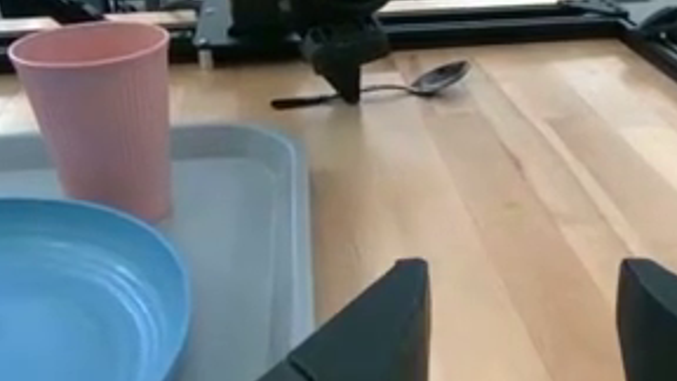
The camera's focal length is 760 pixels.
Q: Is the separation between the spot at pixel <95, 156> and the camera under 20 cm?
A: nope
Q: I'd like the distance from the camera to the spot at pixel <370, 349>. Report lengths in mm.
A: 77 mm
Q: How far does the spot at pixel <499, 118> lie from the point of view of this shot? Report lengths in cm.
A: 59.5 cm
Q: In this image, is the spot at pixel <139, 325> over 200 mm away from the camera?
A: yep
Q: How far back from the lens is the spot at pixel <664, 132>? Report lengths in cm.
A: 56.0 cm
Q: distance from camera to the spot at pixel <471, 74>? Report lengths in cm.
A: 69.0 cm
